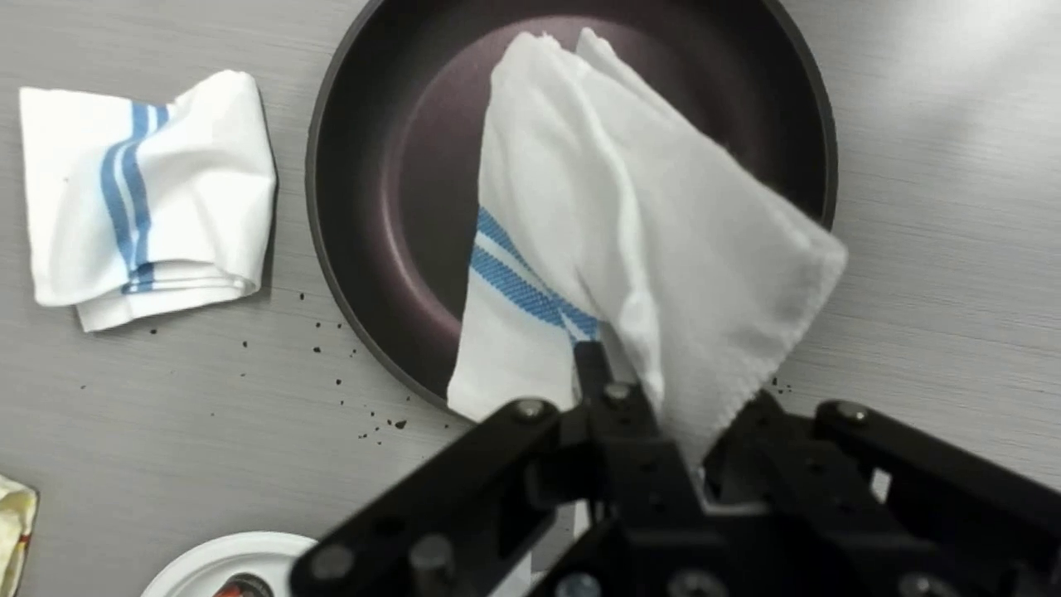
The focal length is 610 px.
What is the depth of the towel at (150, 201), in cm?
41.2
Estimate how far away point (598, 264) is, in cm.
15.3
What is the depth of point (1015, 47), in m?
0.394
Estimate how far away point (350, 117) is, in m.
0.394
